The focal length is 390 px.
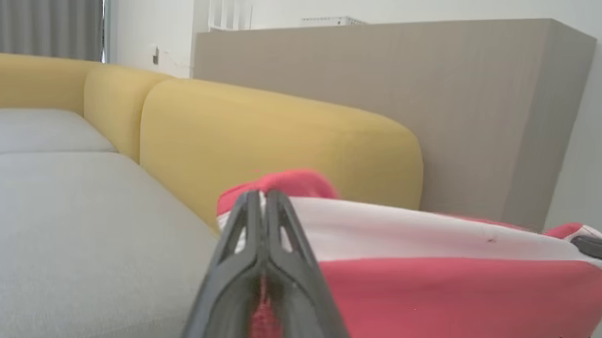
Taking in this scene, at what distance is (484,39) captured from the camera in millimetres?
803

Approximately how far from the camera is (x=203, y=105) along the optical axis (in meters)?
1.139

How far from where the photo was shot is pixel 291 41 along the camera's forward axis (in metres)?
1.275

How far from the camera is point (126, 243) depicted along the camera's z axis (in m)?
0.753

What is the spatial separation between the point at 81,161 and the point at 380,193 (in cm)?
104.7

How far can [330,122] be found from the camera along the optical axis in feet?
2.569

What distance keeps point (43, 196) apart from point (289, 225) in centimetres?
104.7

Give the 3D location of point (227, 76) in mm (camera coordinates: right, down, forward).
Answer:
(-312, -392, 1618)

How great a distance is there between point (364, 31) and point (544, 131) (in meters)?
0.482

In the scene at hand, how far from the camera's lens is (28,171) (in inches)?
42.82

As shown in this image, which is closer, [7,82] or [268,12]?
[268,12]

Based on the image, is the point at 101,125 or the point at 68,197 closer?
the point at 68,197

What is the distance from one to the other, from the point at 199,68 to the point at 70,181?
0.976 m

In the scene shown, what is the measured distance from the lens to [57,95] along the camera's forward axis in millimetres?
2420

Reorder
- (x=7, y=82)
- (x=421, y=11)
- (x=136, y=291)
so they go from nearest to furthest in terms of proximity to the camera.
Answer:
1. (x=136, y=291)
2. (x=421, y=11)
3. (x=7, y=82)

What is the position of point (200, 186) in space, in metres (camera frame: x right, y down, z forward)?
(-0.291, 0.051, 1.100)

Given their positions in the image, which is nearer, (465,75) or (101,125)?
(465,75)

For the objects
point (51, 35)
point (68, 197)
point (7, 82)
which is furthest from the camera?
point (51, 35)

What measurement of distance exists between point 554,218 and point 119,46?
303.1cm

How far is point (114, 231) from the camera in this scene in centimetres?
79.0

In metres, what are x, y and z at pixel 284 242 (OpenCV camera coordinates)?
(-0.004, 0.018, 0.092)

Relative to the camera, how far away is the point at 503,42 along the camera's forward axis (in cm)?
77.7

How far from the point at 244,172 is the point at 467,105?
50.5cm
